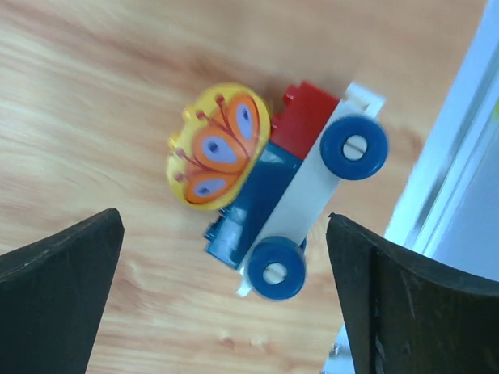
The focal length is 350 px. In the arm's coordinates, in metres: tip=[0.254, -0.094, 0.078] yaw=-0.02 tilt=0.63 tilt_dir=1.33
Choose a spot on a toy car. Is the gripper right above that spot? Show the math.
Toy car: at (260, 163)
Spot straight below the gripper: (218, 203)
Offset right in the picture ≈ 0.021 m
Offset up in the picture ≈ 0.019 m
Picture right, in the arm's axes = (cos(yaw), sin(yaw)) = (cos(-0.02), sin(-0.02)) = (1.000, -0.020)
Picture up, in the arm's axes = (-sin(yaw), cos(yaw)) = (0.020, 1.000)
Move = offset right · picture right + offset up · picture up = 0.021 · (1.000, -0.020) + 0.019 · (0.020, 1.000) = (0.021, 0.019) m
New position = tip + move = (0.254, -0.094) + (0.021, 0.019) = (0.275, -0.075) m
Distance to move = √(0.021² + 0.019²) = 0.028 m
Lined up (within 0.02 m)? 0.028 ≥ 0.02, so no
